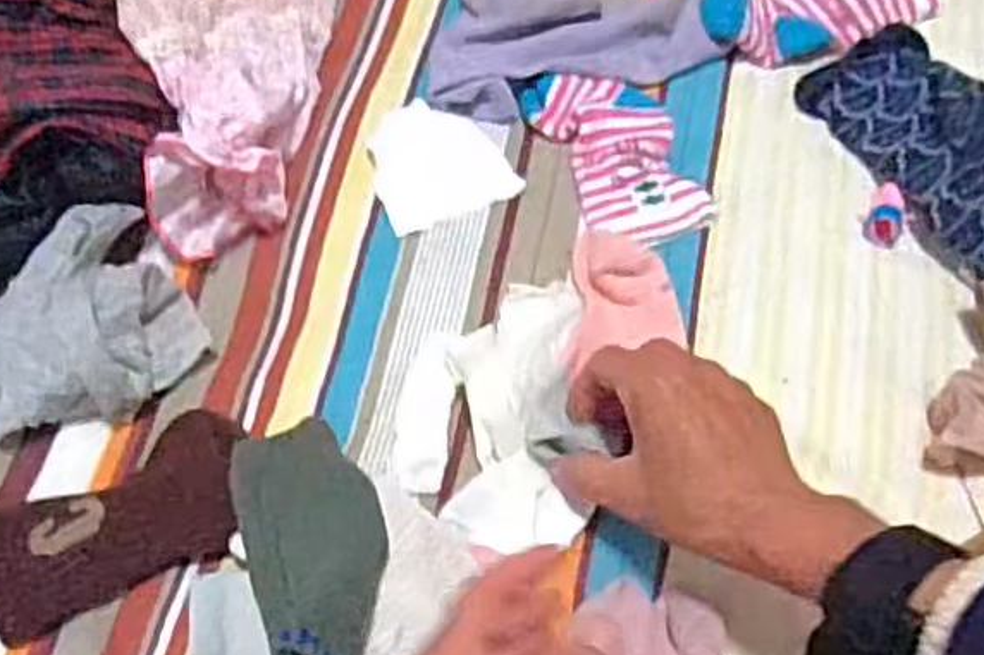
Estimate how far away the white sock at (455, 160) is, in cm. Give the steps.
Endpoints: (374, 193), (503, 143)
True size ~ 7.6 cm
Size in the image = sqrt((503 - 374)**2 + (193 - 143)**2) = 138 px
Focal length ~ 1080 px
Distance from the camera = focal length * true size / size in the image = 1080 * 7.6 / 138 = 59.5 cm
